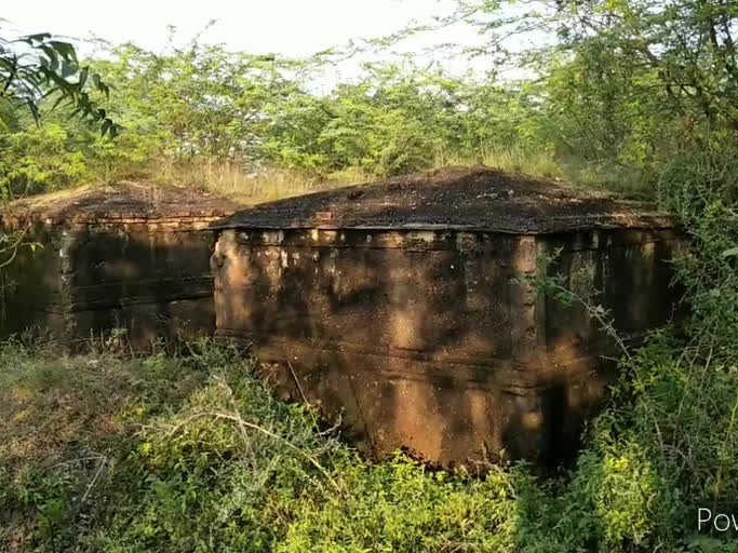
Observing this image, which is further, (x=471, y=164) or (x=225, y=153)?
(x=225, y=153)

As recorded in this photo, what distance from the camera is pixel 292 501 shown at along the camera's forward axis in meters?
4.28

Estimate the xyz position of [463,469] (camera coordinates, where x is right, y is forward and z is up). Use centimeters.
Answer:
(59, 479, -121)

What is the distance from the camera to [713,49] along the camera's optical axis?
20.8 ft

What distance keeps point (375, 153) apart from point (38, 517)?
22.1ft

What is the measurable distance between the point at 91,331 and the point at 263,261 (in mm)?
2357

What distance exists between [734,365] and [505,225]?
4.86ft

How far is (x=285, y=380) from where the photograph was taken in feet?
19.4

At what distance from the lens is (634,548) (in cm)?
384

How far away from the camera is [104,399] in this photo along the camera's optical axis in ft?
16.9

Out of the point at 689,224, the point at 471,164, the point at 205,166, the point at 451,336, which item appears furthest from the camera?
the point at 205,166

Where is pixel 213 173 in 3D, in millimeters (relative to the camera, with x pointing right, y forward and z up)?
(-1939, 9459, 1286)

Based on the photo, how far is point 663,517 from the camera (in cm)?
375

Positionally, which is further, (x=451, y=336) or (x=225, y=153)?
(x=225, y=153)

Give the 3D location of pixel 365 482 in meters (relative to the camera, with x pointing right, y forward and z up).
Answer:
(-0.02, 4.50, -1.22)

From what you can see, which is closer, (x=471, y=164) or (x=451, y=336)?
(x=451, y=336)

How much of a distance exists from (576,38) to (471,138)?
110 inches

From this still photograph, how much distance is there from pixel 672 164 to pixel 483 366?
8.16 feet

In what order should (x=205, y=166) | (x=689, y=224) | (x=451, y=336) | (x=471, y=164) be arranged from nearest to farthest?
(x=451, y=336)
(x=689, y=224)
(x=471, y=164)
(x=205, y=166)

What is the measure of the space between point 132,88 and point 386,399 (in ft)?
24.3

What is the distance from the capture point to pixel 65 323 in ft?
23.7

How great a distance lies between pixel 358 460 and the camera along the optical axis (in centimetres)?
486

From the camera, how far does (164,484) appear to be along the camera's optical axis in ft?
14.1
